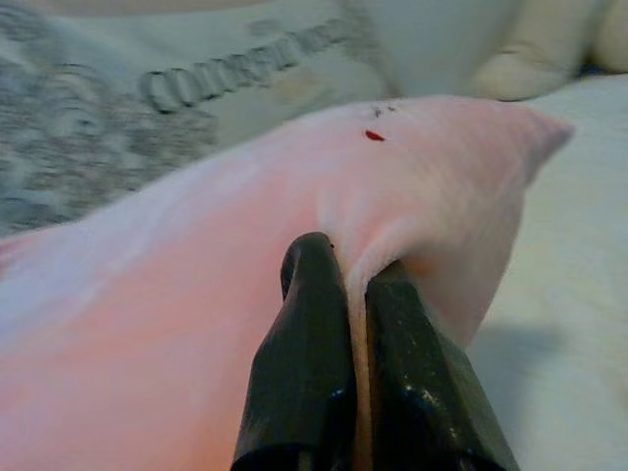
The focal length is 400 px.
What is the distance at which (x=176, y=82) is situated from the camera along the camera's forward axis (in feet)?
1.907

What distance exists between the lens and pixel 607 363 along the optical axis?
313 millimetres

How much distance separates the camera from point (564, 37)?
94.2 centimetres

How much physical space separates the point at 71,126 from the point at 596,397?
560 mm

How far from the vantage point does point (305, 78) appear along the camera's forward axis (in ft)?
2.789

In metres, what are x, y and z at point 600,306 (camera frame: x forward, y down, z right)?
(0.365, 0.067, 0.264)

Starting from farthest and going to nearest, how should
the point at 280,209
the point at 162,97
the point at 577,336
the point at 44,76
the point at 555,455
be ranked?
1. the point at 162,97
2. the point at 44,76
3. the point at 577,336
4. the point at 555,455
5. the point at 280,209

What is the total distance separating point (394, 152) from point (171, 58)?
0.552 metres

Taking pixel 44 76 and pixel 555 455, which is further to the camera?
pixel 44 76

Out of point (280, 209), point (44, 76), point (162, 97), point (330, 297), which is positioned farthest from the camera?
point (162, 97)

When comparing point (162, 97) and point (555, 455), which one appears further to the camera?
point (162, 97)

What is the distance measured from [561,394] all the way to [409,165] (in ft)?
0.890

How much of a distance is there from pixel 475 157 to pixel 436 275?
7.8 cm

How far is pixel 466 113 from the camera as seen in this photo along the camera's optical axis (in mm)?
177

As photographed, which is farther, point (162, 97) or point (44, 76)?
point (162, 97)

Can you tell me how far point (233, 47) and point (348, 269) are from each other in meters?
0.716

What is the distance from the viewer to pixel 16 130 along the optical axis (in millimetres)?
405

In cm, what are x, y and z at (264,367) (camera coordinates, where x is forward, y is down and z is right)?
(6.1, 2.1, -0.7)

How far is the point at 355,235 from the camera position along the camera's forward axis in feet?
0.297

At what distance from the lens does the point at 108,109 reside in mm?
488

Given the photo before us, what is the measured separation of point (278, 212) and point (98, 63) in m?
0.485

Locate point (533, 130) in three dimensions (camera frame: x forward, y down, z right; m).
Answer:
(0.204, -0.053, 0.113)

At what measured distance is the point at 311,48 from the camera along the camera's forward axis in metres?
0.897
